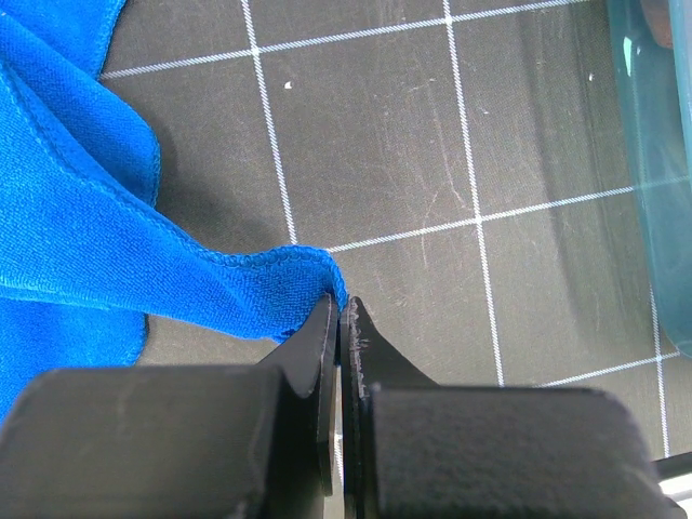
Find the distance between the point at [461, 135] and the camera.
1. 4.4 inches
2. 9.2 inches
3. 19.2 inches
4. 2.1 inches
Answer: 2
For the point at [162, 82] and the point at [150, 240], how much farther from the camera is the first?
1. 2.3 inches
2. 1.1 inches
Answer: 1
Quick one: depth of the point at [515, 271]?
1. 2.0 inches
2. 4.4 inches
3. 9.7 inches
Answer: 3
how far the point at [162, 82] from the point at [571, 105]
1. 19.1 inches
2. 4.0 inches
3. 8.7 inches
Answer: 3
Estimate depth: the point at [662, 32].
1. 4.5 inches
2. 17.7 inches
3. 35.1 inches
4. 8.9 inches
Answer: 4
